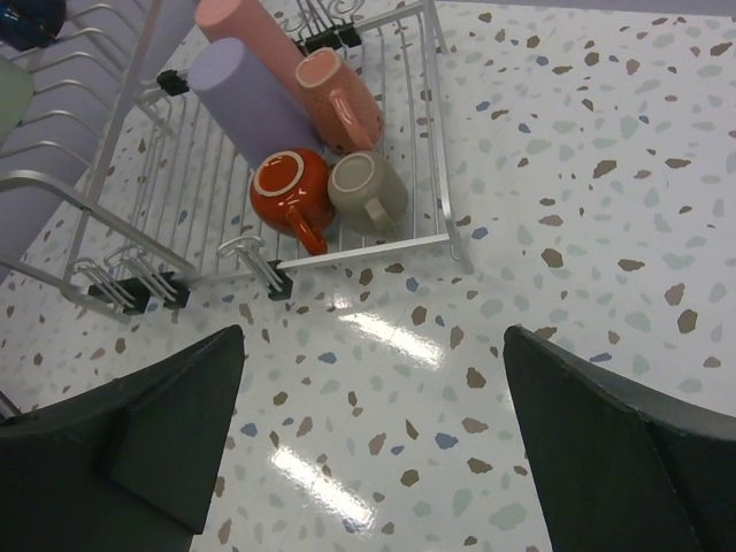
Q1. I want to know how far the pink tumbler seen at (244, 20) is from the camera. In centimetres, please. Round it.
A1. 43

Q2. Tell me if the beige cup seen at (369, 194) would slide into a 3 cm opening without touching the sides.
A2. No

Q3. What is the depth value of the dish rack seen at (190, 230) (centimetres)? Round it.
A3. 57

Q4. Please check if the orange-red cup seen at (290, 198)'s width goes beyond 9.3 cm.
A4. No

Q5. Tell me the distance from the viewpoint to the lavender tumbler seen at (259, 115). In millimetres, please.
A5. 413

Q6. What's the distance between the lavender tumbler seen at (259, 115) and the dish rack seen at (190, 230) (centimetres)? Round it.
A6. 22

